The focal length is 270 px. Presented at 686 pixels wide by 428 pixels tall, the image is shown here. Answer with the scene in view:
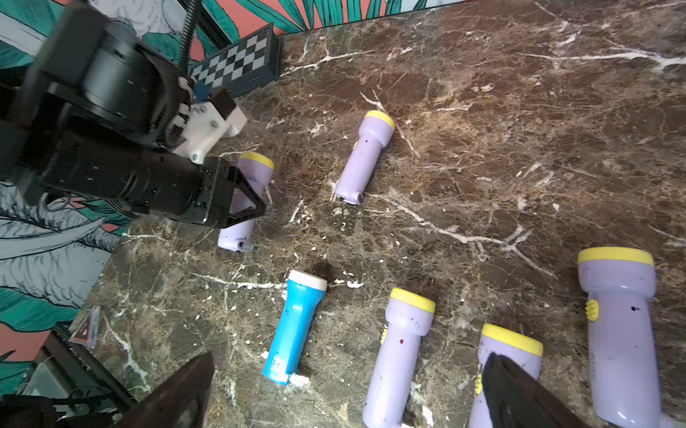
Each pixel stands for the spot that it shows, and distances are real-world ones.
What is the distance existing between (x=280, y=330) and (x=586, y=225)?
33.8 centimetres

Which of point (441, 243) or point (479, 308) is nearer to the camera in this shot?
point (479, 308)

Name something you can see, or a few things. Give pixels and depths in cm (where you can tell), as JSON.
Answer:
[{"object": "flashlight", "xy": [251, 172]}, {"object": "small plug", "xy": [249, 248], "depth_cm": 39.4}]

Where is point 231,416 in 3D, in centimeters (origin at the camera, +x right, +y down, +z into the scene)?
(-13.7, 23.3, 34.1)

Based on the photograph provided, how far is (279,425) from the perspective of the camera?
31.3 cm

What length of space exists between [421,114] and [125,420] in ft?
1.35

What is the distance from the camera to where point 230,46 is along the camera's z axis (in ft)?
2.11

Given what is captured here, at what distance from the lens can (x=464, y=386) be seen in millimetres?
259

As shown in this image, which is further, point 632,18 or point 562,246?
point 632,18

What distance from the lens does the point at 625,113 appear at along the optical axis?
0.945ft

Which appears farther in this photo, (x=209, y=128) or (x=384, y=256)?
(x=384, y=256)

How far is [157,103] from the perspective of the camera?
0.713 ft

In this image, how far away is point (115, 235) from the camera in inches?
24.57

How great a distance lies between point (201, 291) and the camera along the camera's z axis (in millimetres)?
439

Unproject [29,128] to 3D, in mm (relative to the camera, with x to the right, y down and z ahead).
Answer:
(-200, -51, 177)

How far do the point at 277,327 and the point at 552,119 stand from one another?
398mm

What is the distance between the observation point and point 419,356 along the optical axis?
0.928 feet

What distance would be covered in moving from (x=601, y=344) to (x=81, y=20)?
16.65 inches
